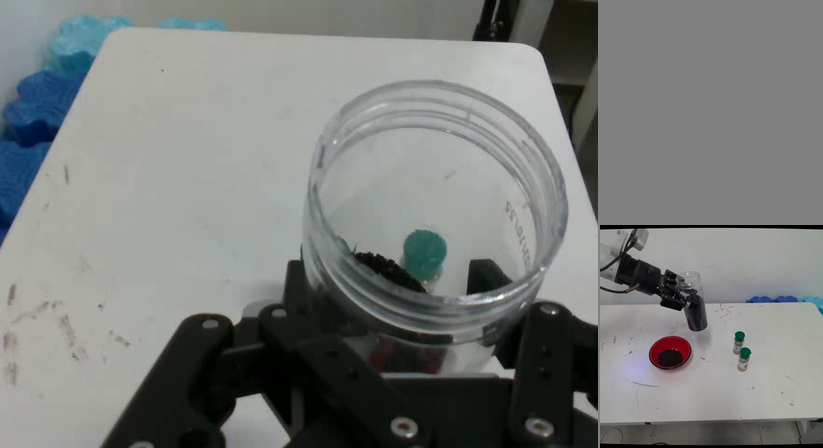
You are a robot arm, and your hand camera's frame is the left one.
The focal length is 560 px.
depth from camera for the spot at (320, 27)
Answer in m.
0.916 m
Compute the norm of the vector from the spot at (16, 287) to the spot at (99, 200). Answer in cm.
12.0 cm
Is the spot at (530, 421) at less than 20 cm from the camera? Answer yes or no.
Yes
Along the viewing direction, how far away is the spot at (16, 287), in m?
0.539 m
